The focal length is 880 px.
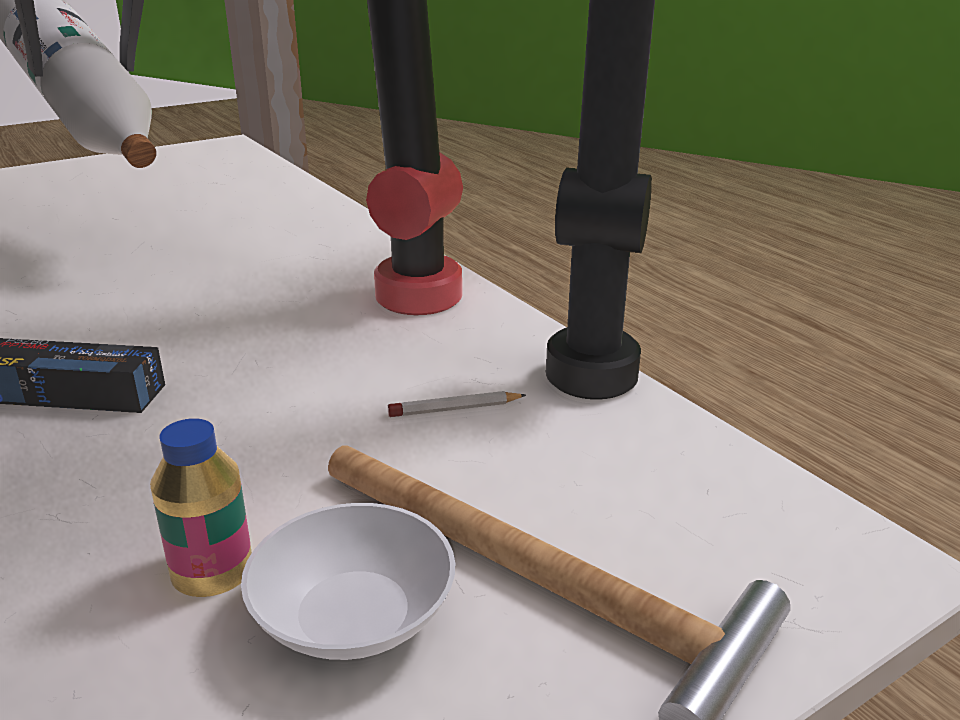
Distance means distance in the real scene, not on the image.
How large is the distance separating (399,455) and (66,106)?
0.54 metres

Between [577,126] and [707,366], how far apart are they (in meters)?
2.25

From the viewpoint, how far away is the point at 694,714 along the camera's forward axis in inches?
16.73

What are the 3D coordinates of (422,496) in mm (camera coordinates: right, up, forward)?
(-38, -90, 577)

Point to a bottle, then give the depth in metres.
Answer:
[200, 510], 0.499 metres

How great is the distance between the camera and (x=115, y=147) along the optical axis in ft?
2.93

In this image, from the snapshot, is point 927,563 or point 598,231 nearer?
point 927,563

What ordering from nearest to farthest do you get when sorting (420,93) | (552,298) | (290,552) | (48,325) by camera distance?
(290,552) < (420,93) < (48,325) < (552,298)

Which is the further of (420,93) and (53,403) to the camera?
(420,93)

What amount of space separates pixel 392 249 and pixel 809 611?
0.52m

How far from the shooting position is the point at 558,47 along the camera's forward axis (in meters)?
4.02

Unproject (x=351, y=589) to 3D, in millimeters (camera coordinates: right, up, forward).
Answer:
(-78, -139, 529)

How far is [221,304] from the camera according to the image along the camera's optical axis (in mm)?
896

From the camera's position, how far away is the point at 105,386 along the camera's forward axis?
0.70 metres

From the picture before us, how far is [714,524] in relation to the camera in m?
0.59

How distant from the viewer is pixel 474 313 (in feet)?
2.89

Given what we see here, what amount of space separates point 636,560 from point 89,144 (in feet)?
2.33

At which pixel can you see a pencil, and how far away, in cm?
(451, 403), 71.1 cm

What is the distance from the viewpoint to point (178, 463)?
1.622 ft
